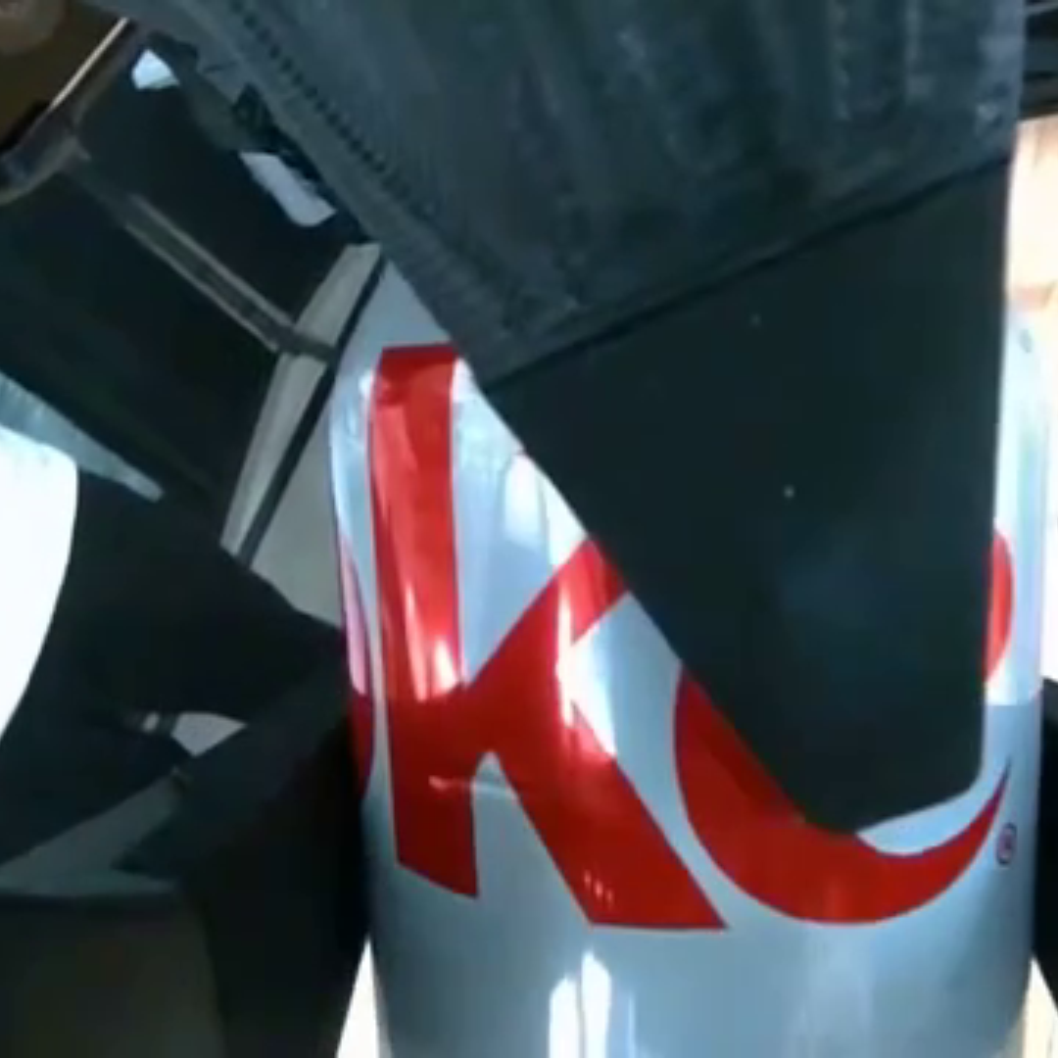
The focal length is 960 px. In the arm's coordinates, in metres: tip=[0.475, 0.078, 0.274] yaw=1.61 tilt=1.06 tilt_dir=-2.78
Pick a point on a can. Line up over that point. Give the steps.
Can: at (539, 794)
Spot straight below the gripper: (704, 691)
Error right in the image ≈ 0.002 m
Error up in the image ≈ -0.023 m
Image right, in the arm's axes = (cos(yaw), sin(yaw)) = (cos(1.61), sin(1.61)) = (-0.039, 0.999)
Image up, in the arm's axes = (-sin(yaw), cos(yaw)) = (-0.999, -0.039)
Move = error right * image right + error up * image up = 0.002 * (-0.039, 0.999) + (-0.023) * (-0.999, -0.039) = (0.023, 0.003) m
New position = tip + move = (0.475, 0.078) + (0.023, 0.003) = (0.498, 0.081) m
Distance to move = sqrt(0.023^2 + 0.003^2) = 0.023 m
Already lined up (within 0.02 m)? 0.023 >= 0.02, so no
